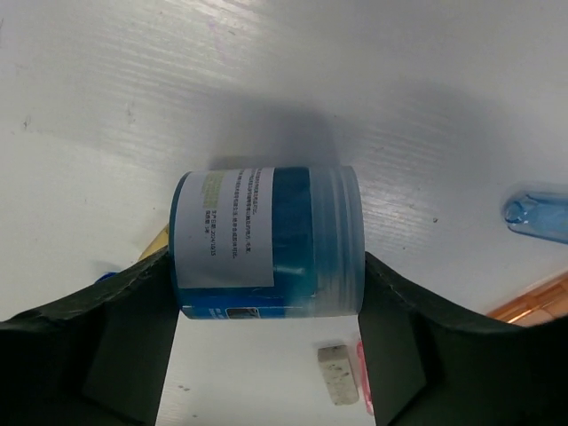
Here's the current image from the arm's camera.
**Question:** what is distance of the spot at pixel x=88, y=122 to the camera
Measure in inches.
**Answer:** 6.2 in

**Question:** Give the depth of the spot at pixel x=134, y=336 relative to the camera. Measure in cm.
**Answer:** 9.6 cm

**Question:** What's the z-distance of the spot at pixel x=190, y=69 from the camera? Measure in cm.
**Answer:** 14.6 cm

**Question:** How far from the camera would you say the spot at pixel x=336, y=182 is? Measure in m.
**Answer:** 0.127 m

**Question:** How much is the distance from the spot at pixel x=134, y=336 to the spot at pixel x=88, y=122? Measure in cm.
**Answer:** 11.0 cm

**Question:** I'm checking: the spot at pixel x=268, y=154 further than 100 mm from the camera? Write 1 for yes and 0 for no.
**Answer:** 1

